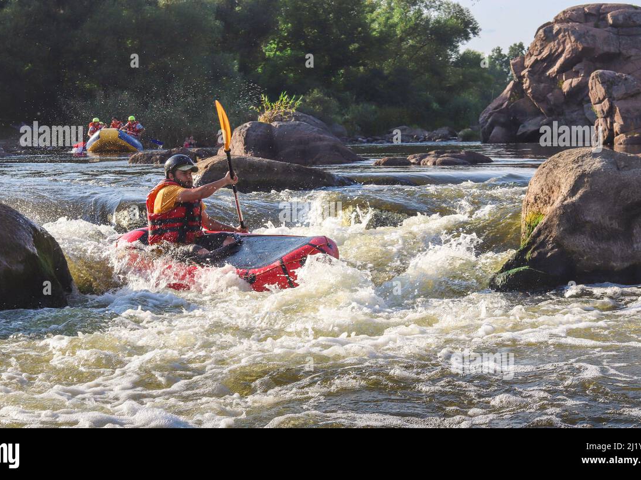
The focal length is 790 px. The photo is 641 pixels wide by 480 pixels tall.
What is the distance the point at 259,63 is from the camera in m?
45.8

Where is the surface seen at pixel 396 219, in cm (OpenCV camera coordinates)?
(102, -28, 1054)

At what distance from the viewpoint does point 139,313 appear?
6.67 metres

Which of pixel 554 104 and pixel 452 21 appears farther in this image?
pixel 452 21

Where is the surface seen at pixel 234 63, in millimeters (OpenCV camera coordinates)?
(-4076, -8385, 37388)

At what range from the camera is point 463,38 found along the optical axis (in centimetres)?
5987

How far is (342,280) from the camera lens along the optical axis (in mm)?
7249

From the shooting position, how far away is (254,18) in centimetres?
4639

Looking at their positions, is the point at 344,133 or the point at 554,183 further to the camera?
the point at 344,133

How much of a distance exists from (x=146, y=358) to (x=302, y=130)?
1361 centimetres

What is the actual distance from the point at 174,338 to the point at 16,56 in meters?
31.0

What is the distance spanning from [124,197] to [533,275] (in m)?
6.01

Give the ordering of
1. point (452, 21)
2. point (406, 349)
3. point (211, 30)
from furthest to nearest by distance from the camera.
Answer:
point (452, 21) > point (211, 30) > point (406, 349)

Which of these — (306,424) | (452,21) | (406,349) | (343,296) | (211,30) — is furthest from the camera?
(452,21)

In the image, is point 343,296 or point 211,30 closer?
point 343,296

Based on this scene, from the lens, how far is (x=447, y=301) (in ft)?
23.5

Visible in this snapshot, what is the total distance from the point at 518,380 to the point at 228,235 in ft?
12.6

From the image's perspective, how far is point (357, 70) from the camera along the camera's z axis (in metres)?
46.5

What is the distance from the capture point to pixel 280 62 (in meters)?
43.7

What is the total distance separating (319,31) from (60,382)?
143 feet

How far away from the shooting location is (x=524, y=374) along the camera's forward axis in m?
4.91

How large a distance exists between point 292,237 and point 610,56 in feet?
92.0

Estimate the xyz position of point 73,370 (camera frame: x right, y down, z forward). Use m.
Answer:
(-1.61, 0.85, 5.13)
